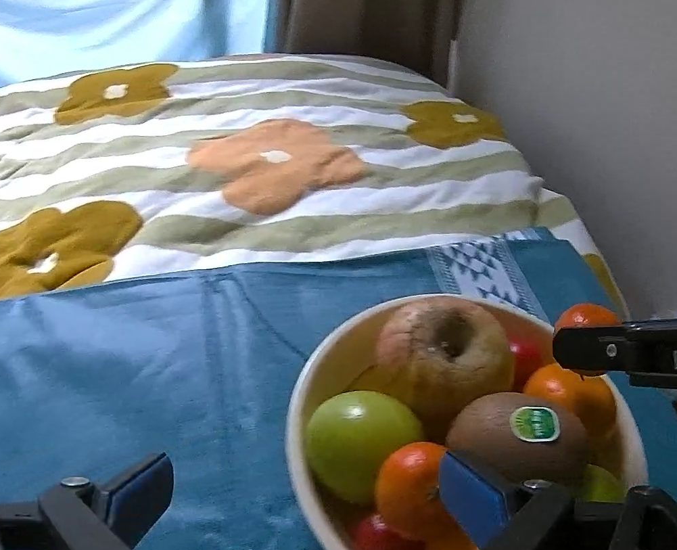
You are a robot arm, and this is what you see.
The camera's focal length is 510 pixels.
Is a flowered quilt in the frame? Answer yes or no.
yes

which one closer to camera, the surface at (173,208) or the surface at (109,266)? Use a full sentence.
Between the surface at (109,266) and the surface at (173,208), the nearer to the camera turns out to be the surface at (109,266).

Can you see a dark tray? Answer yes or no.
no

I'd like to know the distance between the surface at (354,201) and the wall at (653,79). Use a full sentence.
Measured in 3D, the distance from the surface at (354,201) to the wall at (653,79) is 618 mm.

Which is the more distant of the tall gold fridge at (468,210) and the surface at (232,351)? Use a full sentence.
I don't see the tall gold fridge anywhere in the frame.

Depth of the surface at (128,178) from the viewer? Use a full sentence.
The distance between the lens and the surface at (128,178) is 759 mm.

Given the blue cloth at (78,390) and the surface at (174,222), return the one closer to the camera. Use a full sentence.
When the blue cloth at (78,390) and the surface at (174,222) are compared by distance to the camera, the closer is the blue cloth at (78,390).

